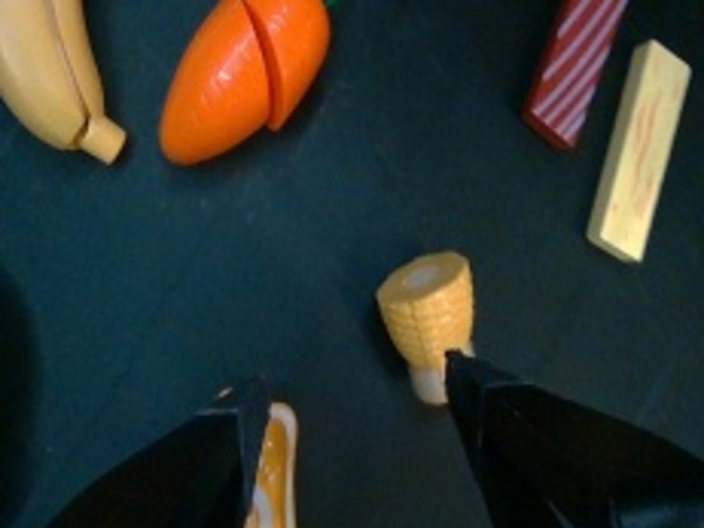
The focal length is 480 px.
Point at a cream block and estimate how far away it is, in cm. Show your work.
Location: (638, 151)
Endpoints: (611, 143), (667, 158)
Apparent size = √((667 - 611)² + (158 - 143)²) = 58 px
Actual size ≈ 3.0 cm
Depth = focal length · actual size / apparent size = 480 · 3.0 / 58 = 24.8 cm
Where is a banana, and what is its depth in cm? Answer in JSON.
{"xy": [38, 38], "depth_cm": 16.0}
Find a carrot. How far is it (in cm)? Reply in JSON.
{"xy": [248, 68], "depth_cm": 17.0}
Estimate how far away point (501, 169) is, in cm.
22.5
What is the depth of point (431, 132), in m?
0.217
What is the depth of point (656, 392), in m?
0.255
